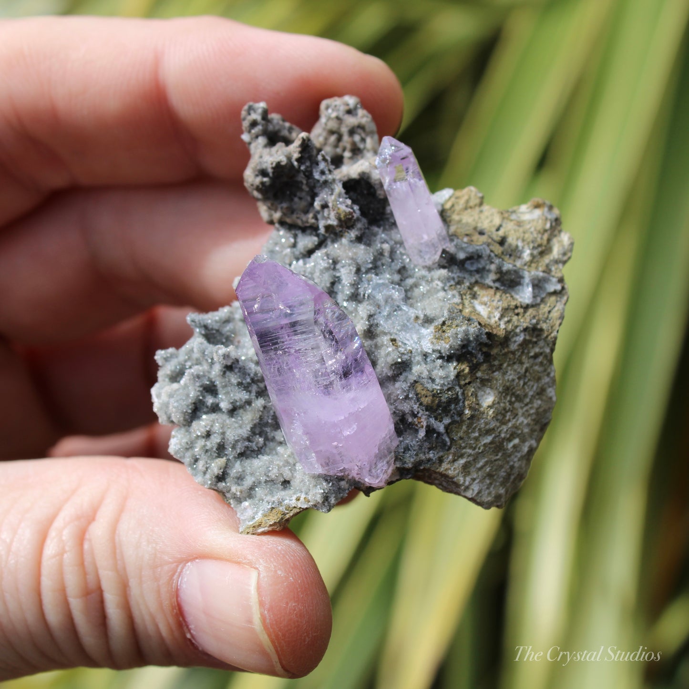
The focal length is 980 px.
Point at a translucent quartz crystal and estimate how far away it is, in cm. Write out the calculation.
Pixel: (316, 374)
Edge pixels: (256, 256), (376, 486)
Apparent span = √((376 - 256)² + (486 - 256)²) = 259 px
Physical span ≈ 3.1 cm
Distance from the camera = focal length × physical span / apparent span = 980 × 3.1 / 259 = 11.7 cm
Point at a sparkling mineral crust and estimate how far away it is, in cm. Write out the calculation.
Pixel: (401, 320)
Edge pixels: (170, 450), (560, 220)
Apparent span = √((560 - 170)² + (450 - 220)²) = 453 px
Physical span ≈ 5.9 cm
Distance from the camera = focal length × physical span / apparent span = 980 × 5.9 / 453 = 12.8 cm
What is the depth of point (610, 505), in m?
0.185
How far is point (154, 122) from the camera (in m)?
0.164
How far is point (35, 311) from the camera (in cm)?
18.4
